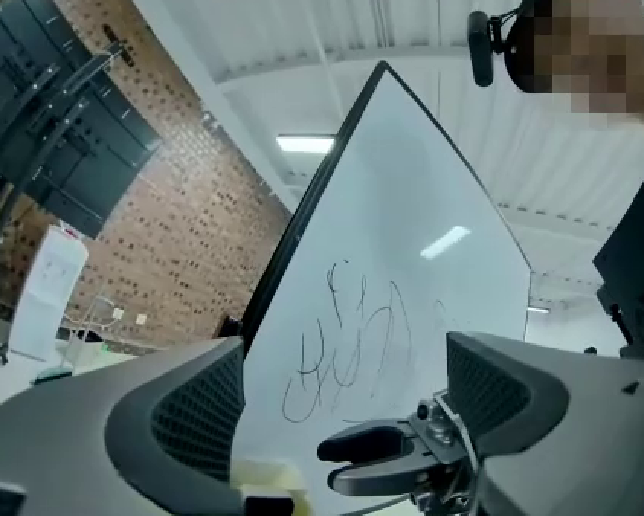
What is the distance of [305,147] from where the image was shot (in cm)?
203.1

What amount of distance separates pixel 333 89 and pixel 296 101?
1.868 ft

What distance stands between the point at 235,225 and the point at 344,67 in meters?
2.040

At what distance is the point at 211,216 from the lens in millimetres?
2357

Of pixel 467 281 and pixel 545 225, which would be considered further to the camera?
pixel 545 225

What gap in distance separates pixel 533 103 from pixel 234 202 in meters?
2.988

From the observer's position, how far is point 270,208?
312.6 centimetres

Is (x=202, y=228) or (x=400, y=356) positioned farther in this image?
(x=202, y=228)

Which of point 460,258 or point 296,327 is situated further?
point 460,258

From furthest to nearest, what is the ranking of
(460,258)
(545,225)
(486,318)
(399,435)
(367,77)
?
1. (545,225)
2. (367,77)
3. (486,318)
4. (460,258)
5. (399,435)

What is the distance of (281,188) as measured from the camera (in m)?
3.217

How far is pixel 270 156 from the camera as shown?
2.845 meters

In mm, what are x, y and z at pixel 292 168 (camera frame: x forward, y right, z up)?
(3078, -438, 1243)

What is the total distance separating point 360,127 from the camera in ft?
1.138

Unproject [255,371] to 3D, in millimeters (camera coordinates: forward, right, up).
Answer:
(255, -77, -131)

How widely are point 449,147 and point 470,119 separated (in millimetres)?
1437

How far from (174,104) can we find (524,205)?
364.3cm

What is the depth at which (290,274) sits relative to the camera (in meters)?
0.282

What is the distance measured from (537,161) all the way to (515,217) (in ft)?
2.761

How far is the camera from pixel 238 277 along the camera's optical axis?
289.1cm

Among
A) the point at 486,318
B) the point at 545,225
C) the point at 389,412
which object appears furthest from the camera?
the point at 545,225

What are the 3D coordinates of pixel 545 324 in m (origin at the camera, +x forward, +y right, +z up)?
(3.952, 5.131, -1.782)

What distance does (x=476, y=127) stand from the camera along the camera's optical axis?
4.638ft
